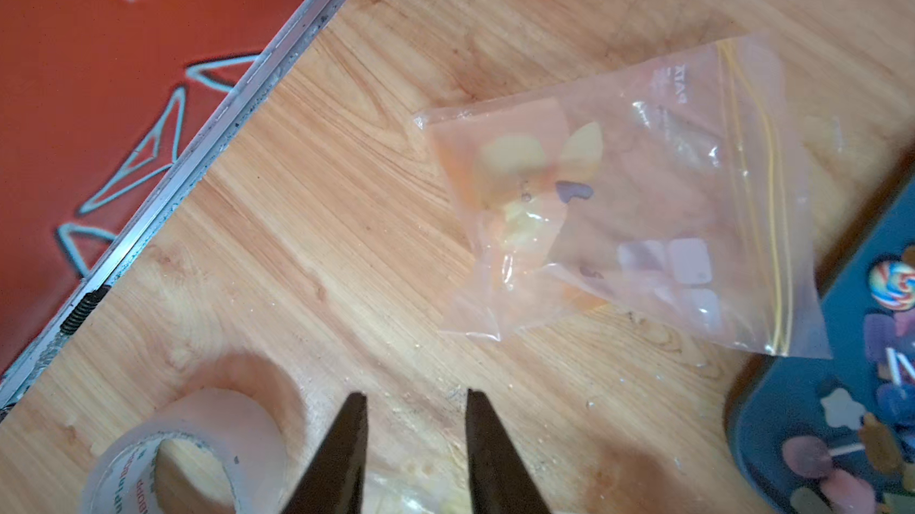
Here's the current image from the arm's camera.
Would you say the blue tray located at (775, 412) is less than 20 in from the gripper's fingertips? Answer yes or no. yes
Would you say the white tape roll is less than 15 in from the gripper's fingertips? Answer yes or no. yes
Would you say the ziploc bag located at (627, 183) is less than 5 in from the gripper's fingertips? Answer yes or no. no
